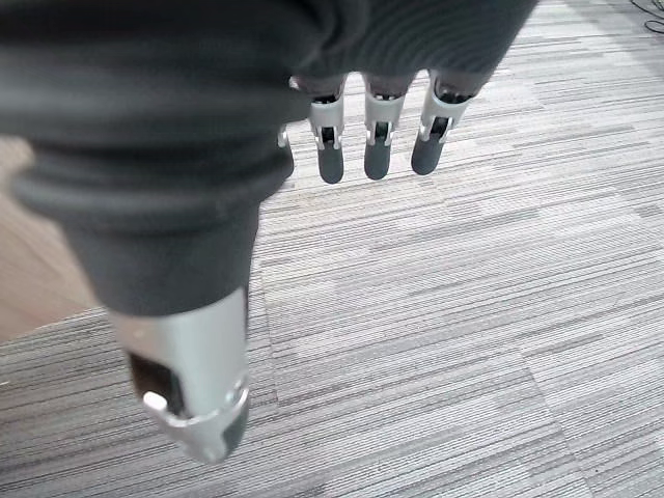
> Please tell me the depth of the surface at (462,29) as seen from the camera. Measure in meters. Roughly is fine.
Estimated at 0.07 meters.
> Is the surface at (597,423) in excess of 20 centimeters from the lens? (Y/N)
Y
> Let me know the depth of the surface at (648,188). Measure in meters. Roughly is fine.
Approximately 0.70 meters.
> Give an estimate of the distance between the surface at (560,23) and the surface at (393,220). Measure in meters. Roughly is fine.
Around 1.00 meters, point to point.
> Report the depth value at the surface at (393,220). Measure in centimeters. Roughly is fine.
66 centimeters, roughly.
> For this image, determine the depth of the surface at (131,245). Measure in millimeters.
Roughly 54 millimeters from the viewpoint.
